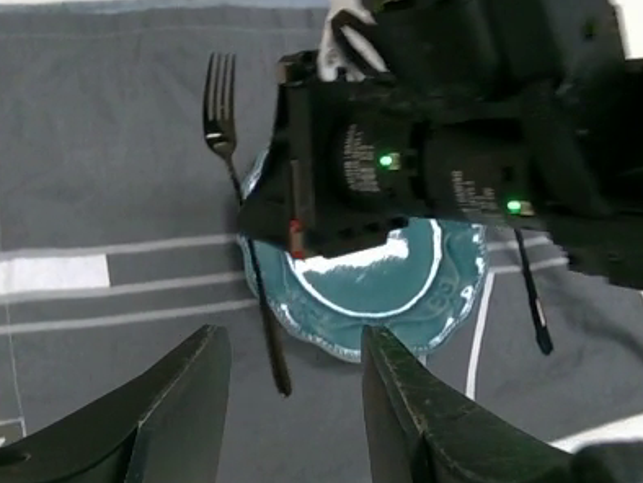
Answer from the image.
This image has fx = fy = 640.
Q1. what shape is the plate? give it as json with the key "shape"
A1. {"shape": "round"}

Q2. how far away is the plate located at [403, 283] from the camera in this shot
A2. 50.5 centimeters

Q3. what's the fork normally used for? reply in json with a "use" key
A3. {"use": "picking up and eating food"}

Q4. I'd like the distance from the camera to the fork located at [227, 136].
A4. 39.0 centimeters

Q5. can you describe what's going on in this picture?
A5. a teal plate with a wavy rim sits on a grey cloth with white stripes, with a dark fork on its left and the handle of another utensil on its right. a black robot arm with two green lights reaches over the plate and hides part of it. two dark gripper fingers show at the bottom of the view.

